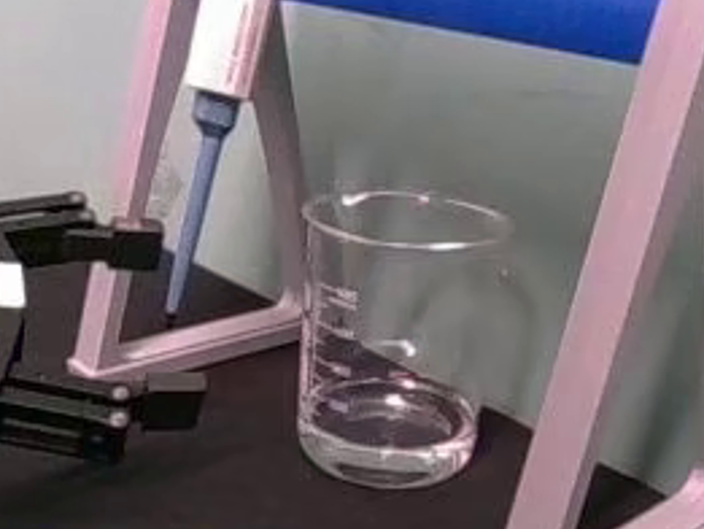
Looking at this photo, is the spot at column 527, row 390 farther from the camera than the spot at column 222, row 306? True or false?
false

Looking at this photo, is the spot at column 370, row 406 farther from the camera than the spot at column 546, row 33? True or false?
true

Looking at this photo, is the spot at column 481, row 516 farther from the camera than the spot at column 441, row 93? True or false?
false

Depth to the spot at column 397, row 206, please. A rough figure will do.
The depth is 21 in.

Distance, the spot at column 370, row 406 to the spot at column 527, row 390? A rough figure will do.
About 5 in apart.

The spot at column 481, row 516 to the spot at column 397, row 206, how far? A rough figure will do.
Straight line: 6 in.

